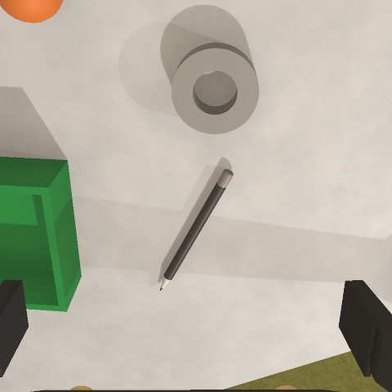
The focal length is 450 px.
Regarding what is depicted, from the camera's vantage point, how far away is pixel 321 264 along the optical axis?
41.5 cm

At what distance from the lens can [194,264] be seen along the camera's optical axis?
1.389 ft

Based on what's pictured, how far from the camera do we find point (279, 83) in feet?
1.10

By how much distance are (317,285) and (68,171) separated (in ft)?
0.82

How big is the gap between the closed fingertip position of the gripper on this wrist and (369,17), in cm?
26.4

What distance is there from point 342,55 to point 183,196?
165 mm

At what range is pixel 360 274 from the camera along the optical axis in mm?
418

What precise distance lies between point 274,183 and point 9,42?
0.23 meters

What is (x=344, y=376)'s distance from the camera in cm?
173.6

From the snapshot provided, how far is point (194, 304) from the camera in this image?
44.8cm

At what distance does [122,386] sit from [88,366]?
0.05m

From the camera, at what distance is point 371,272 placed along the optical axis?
0.42 m

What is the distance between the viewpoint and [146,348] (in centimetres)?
48.3

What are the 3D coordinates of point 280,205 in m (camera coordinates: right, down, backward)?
(0.072, 0.008, -0.386)

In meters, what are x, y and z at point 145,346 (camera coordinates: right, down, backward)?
(-0.054, 0.161, -0.482)

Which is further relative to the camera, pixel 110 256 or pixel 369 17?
pixel 110 256

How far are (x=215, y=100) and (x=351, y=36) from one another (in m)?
0.10

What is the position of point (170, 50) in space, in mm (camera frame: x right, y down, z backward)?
(-19, -105, -327)

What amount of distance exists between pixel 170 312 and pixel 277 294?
10.8cm

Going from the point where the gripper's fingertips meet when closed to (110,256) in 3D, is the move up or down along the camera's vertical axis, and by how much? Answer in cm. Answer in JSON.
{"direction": "down", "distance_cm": 2.5}

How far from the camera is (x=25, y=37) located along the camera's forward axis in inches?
12.91
